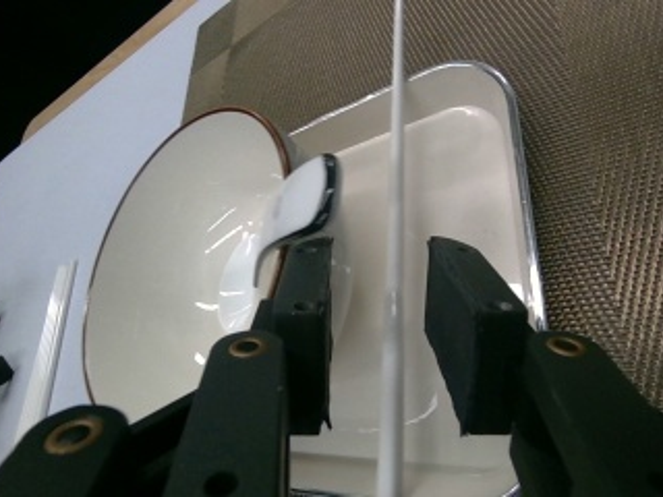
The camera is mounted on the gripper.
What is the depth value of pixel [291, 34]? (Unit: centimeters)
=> 27.6
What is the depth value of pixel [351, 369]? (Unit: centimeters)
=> 17.3
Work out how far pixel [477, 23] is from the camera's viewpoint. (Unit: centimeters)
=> 18.9
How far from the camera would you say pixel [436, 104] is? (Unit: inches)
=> 7.1
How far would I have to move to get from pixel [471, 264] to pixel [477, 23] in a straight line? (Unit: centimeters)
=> 14.7
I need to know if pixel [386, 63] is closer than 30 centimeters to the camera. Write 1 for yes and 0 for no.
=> 1
